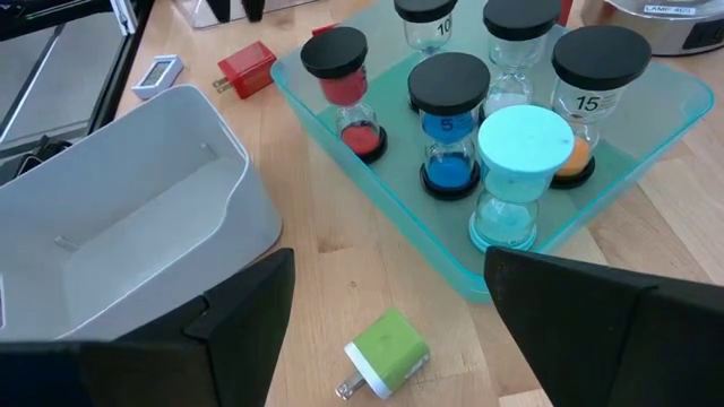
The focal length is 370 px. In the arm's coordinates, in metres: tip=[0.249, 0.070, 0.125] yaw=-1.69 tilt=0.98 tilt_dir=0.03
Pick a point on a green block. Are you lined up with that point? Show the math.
Green block: at (385, 353)
Spot straight below the gripper: (425, 350)
Gap right in the picture ≈ -0.022 m
Gap up in the picture ≈ -0.002 m
Picture right, in the arm's axes = (cos(yaw), sin(yaw)) = (cos(-1.69), sin(-1.69)) = (-0.119, -0.993)
Picture up, in the arm's axes = (-sin(yaw), cos(yaw)) = (0.993, -0.119)
Move = gap right × picture right + gap up × picture up = -0.022 × (-0.119, -0.993) + (-0.002) × (0.993, -0.119) = (0.001, 0.022) m
New position = tip + move = (0.249, 0.070) + (0.001, 0.022) = (0.250, 0.092) m
Distance to move = √(0.001² + 0.022²) = 0.022 m
Lined up (within 0.02 m)? 0.022 ≥ 0.02, so no
